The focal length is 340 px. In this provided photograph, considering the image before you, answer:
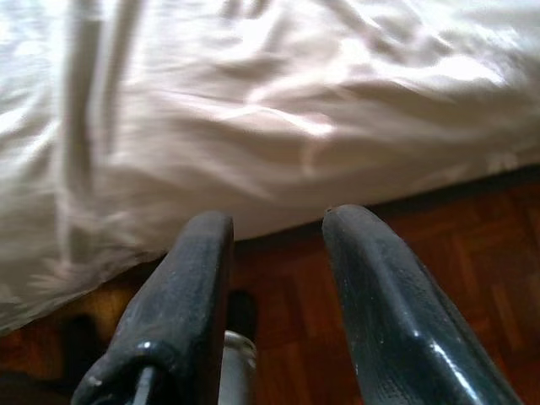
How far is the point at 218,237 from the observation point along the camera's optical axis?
76 mm

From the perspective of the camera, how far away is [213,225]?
0.080 metres

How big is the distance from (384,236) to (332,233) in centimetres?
2.3

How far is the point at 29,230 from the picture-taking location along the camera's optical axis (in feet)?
0.868

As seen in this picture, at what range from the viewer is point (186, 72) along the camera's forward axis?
0.750ft

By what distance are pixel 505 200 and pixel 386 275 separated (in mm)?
1015

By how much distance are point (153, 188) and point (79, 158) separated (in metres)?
0.057

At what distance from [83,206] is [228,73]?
15.7 centimetres

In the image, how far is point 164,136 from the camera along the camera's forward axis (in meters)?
0.239

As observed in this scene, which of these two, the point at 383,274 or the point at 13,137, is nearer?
the point at 383,274

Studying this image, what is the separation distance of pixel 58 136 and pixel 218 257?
0.776ft

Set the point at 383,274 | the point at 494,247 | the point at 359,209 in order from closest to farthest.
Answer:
the point at 383,274 < the point at 359,209 < the point at 494,247

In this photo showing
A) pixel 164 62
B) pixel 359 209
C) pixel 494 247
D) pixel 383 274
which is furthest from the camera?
pixel 494 247

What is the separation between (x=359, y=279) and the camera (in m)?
0.071

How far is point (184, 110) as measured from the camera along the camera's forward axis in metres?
0.232

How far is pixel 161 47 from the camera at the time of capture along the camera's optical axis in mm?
229

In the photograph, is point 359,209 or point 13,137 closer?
point 359,209

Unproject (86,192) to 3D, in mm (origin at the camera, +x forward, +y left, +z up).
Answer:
(265, 146, 5)

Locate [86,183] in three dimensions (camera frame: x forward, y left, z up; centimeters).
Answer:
(26.1, 14.4, 1.2)

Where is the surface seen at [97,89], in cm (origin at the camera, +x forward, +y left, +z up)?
(23.8, 12.4, 7.9)

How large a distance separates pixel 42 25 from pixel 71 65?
0.117ft

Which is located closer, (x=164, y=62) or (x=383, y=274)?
(x=383, y=274)

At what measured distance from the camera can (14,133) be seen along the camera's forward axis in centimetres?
24.2
